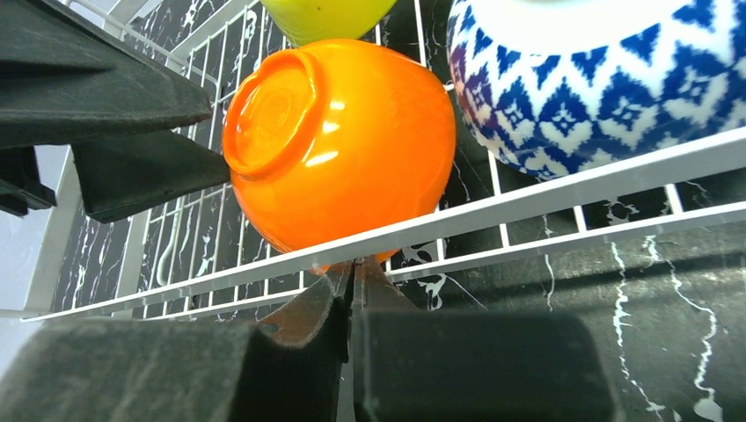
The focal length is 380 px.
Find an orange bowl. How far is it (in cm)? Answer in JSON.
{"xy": [340, 127], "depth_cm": 13.7}
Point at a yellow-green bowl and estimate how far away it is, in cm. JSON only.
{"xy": [311, 21], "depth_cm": 21.5}
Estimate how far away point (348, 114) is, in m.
0.14
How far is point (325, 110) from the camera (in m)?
0.14
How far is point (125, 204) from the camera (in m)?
0.20
